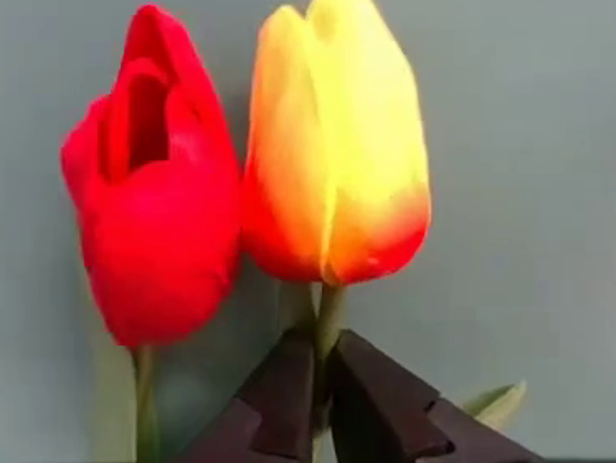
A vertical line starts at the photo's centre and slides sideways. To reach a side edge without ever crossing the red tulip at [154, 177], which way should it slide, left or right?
right
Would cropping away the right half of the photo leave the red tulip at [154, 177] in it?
yes
